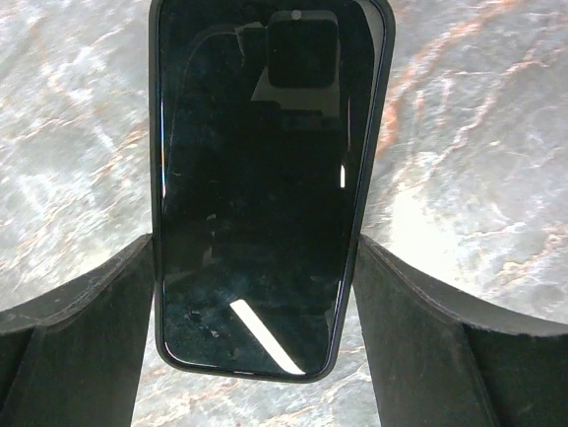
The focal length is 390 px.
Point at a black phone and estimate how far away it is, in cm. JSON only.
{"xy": [263, 151], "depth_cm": 12.8}
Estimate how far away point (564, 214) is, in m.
0.186
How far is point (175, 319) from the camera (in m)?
0.152
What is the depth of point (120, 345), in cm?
10.4
